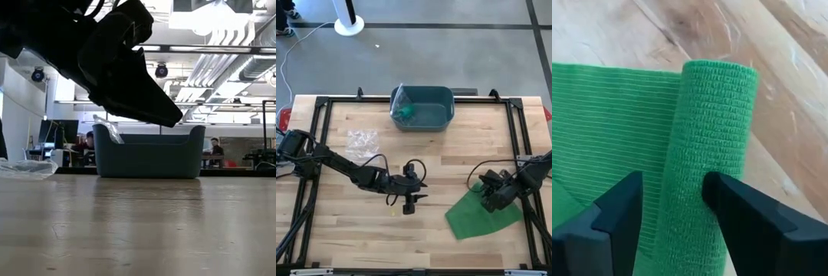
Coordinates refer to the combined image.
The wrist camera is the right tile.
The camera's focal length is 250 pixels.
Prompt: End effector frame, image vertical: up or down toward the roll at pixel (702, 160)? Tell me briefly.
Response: Should be up.

